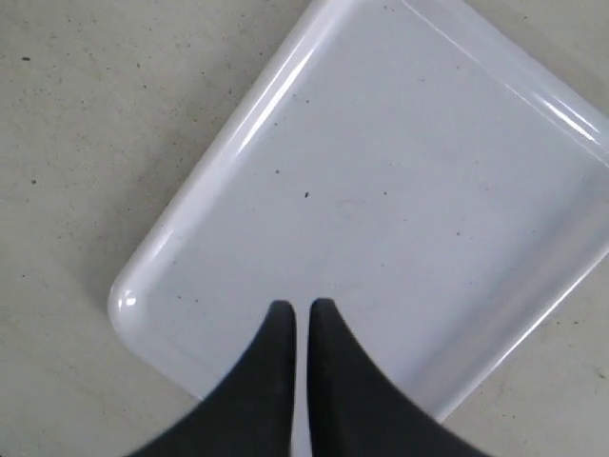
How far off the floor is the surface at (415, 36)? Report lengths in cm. 0.0 centimeters
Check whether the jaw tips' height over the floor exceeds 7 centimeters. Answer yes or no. Yes
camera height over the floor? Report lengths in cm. 25.8 centimeters
